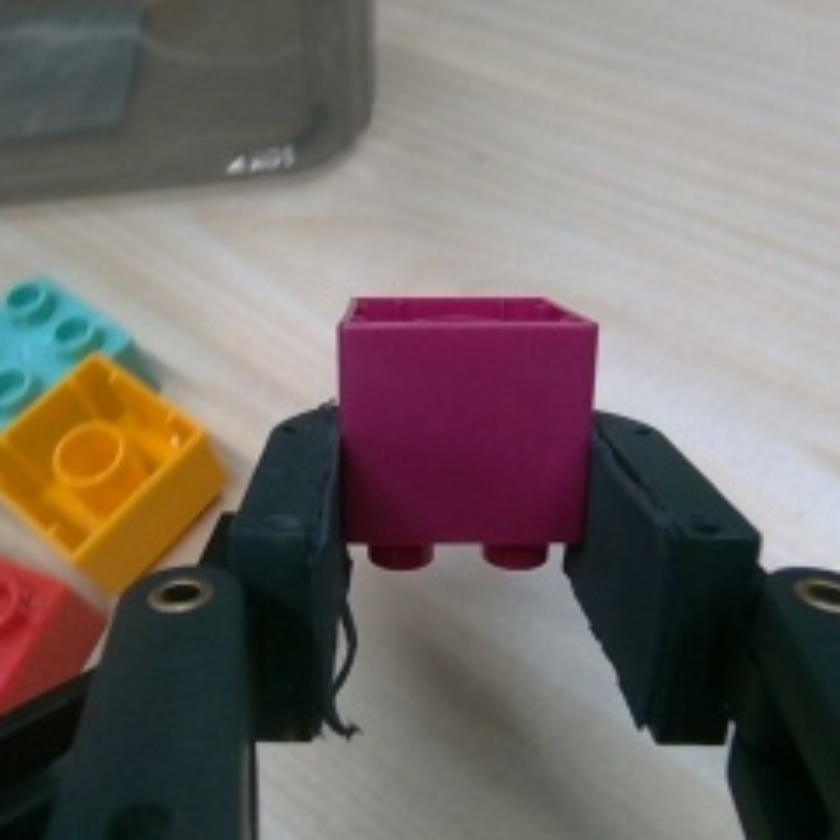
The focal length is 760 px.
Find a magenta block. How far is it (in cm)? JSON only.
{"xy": [463, 369], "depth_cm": 9.0}
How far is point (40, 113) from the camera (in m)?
0.223
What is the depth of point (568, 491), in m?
0.093
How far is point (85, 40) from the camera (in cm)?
24.5
